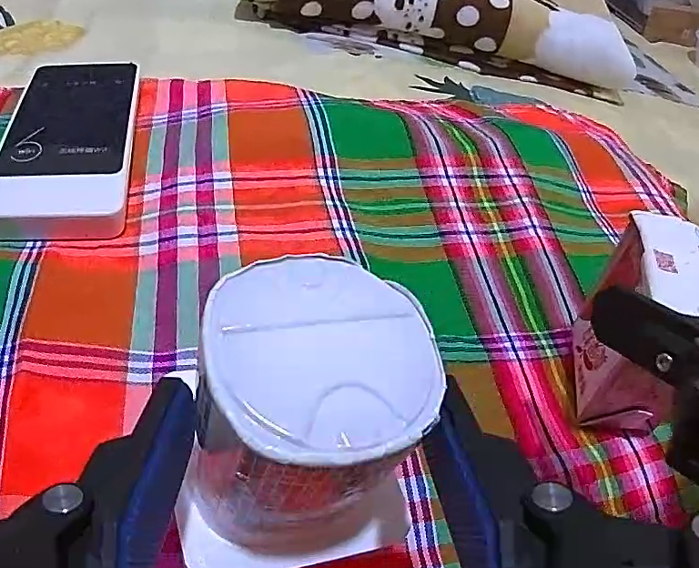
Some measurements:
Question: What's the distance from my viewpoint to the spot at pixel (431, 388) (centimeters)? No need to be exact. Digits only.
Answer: 10

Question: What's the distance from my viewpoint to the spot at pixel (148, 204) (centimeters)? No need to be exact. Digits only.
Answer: 24

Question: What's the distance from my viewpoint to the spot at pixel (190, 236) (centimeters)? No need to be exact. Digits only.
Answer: 23

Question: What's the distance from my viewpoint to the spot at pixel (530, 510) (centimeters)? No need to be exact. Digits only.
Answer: 8

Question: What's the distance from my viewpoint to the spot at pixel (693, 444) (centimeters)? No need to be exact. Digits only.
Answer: 12

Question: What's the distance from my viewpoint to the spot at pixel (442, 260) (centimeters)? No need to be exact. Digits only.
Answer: 25

